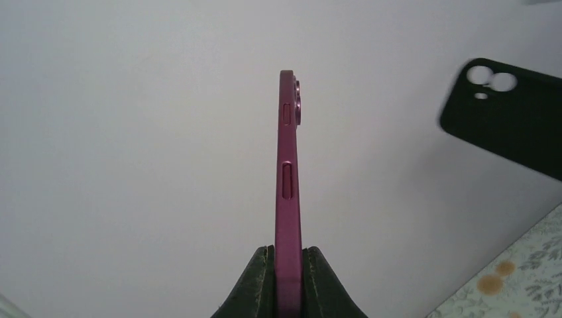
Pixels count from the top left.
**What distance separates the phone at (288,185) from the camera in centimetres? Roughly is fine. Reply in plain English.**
The distance between the camera and the phone at (288,185) comes out to 9 cm.

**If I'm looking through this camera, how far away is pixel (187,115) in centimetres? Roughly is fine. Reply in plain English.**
Pixel (187,115) has a depth from the camera of 47 cm.

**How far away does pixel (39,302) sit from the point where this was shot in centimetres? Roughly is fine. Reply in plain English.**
The distance from the camera to pixel (39,302) is 51 cm.

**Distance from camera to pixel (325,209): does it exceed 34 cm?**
yes

